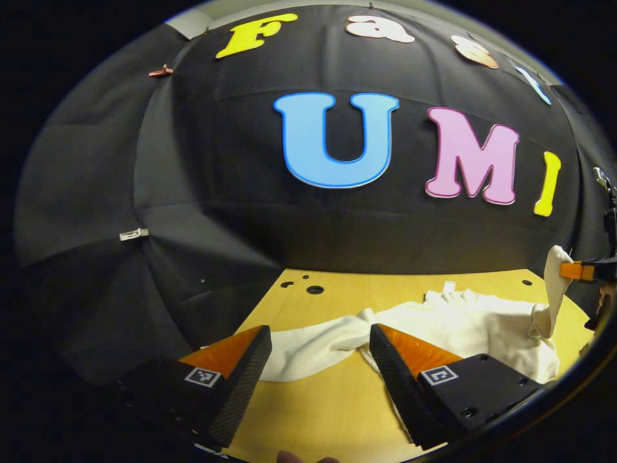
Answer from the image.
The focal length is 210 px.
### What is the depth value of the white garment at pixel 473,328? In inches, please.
12.9

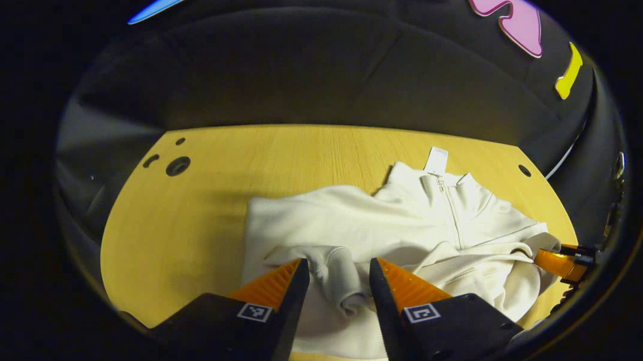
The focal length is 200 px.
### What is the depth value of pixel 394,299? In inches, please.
3.0

